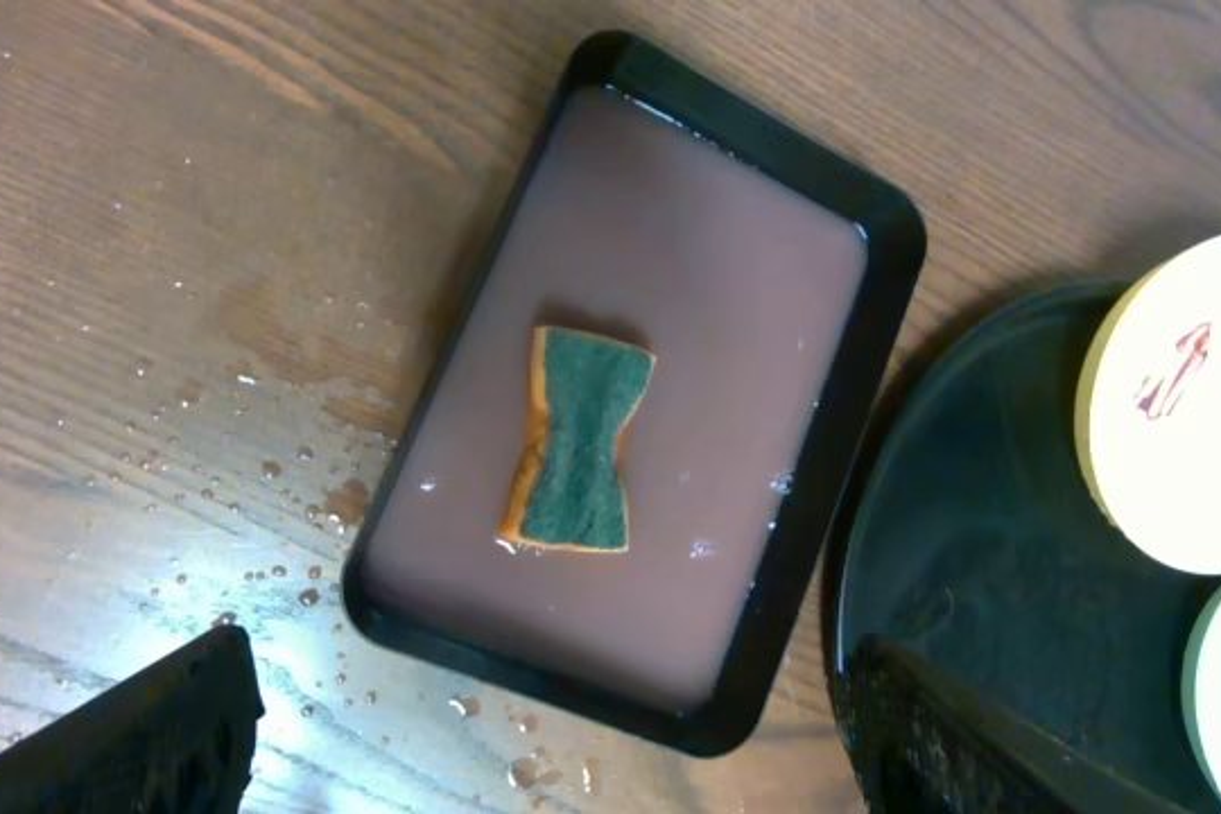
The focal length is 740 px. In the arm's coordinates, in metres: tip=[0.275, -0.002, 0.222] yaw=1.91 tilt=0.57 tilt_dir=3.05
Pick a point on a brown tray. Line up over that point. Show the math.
Brown tray: pixel (851, 227)
Where the gripper would land: (406, 515)
Offset right in the picture ≈ 0.218 m
Offset up in the picture ≈ 0.143 m
Picture right, in the arm's axes = (cos(yaw), sin(yaw)) = (cos(1.91), sin(1.91)) = (-0.333, 0.943)
Picture up, in the arm's axes = (-sin(yaw), cos(yaw)) = (-0.943, -0.333)
Move = offset right · picture right + offset up · picture up = 0.218 · (-0.333, 0.943) + 0.143 · (-0.943, -0.333) = (-0.207, 0.158) m
Target = tip + move = (0.275, -0.002) + (-0.207, 0.158) = (0.068, 0.156) m
Length of the move = √((-0.207)² + 0.158²) = 0.260 m
Lined up before the move (within 0.02 m)? 0.260 ≥ 0.02, so no
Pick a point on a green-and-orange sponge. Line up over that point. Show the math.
Green-and-orange sponge: pixel (579, 442)
Where the gripper would land: (406, 515)
Offset right in the picture ≈ 0.070 m
Offset up in the picture ≈ 0.032 m
Picture right, in the arm's axes = (cos(yaw), sin(yaw)) = (cos(1.91), sin(1.91)) = (-0.333, 0.943)
Picture up, in the arm's axes = (-sin(yaw), cos(yaw)) = (-0.943, -0.333)
Move = offset right · picture right + offset up · picture up = 0.070 · (-0.333, 0.943) + 0.032 · (-0.943, -0.333) = (-0.053, 0.055) m
Target = tip + move = (0.275, -0.002) + (-0.053, 0.055) = (0.222, 0.053) m
Length of the move = √((-0.053)² + 0.055²) = 0.076 m
Lined up before the move (within 0.02 m)? 0.076 ≥ 0.02, so no
